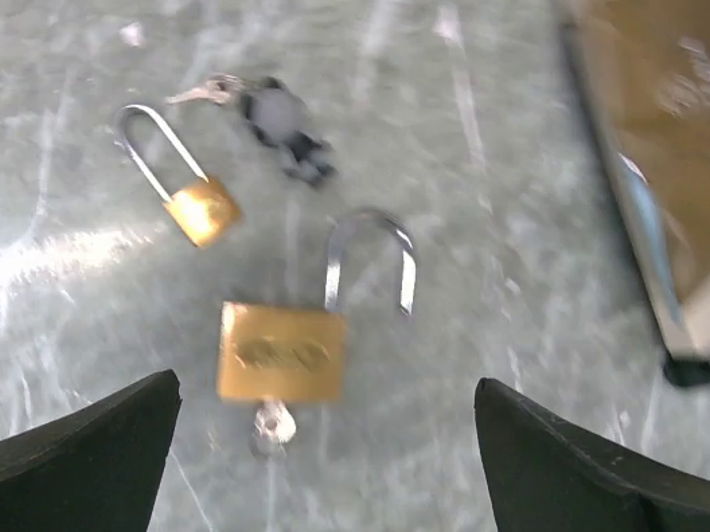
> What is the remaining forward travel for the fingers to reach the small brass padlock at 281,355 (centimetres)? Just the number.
8.5
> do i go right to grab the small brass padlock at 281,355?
No.
